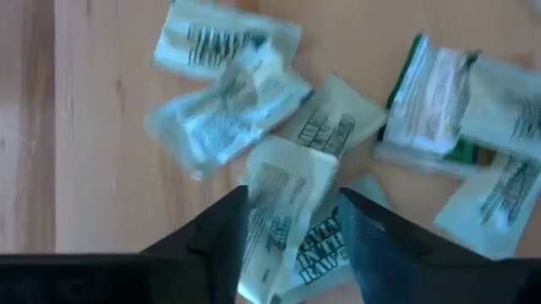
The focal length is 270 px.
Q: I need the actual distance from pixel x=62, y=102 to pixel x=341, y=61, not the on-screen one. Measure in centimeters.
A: ~12.8 cm
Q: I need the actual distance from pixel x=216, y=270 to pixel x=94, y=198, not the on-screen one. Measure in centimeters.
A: ~8.3 cm
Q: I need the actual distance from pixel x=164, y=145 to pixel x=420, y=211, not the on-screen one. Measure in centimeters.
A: ~11.1 cm
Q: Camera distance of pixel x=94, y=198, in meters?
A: That's 0.117 m.
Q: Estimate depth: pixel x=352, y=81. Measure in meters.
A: Approximately 0.119 m.
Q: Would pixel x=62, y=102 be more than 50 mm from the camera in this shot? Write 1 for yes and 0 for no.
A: 1
